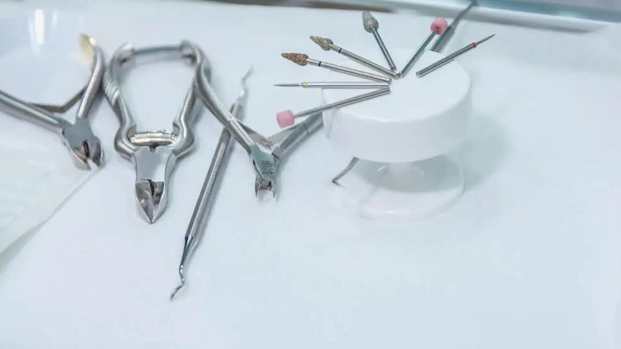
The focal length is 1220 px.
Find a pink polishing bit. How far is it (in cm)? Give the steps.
Position in the image: (422, 47)
Edges: (399, 76), (445, 18)
Span in pixels = √((445 − 399)² + (76 − 18)²) = 74 px
Real span ≈ 3.3 cm
Distance = focal length × real span ÷ span in pixels = 1220 × 3.3 ÷ 74 = 54.4 cm
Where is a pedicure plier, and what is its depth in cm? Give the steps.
Position in the image: (151, 141)
Edges: (150, 47), (154, 220)
Span in pixels = √((154 − 150)² + (220 − 47)²) = 173 px
Real span ≈ 7.7 cm
Distance = focal length × real span ÷ span in pixels = 1220 × 7.7 ÷ 173 = 54.3 cm
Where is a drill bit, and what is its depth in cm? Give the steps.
Position in the image: (334, 67)
Edges: (281, 54), (390, 81)
Span in pixels = √((390 − 281)² + (81 − 54)²) = 112 px
Real span ≈ 4.7 cm
Distance = focal length × real span ÷ span in pixels = 1220 × 4.7 ÷ 112 = 51.2 cm
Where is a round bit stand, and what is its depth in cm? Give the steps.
Position in the image: (403, 143)
Edges: (369, 217), (442, 56)
Span in pixels = √((442 − 369)² + (217 − 56)²) = 177 px
Real span ≈ 7.1 cm
Distance = focal length × real span ÷ span in pixels = 1220 × 7.1 ÷ 177 = 48.9 cm
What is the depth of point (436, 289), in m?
0.473
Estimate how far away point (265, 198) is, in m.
0.518
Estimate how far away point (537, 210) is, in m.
0.506
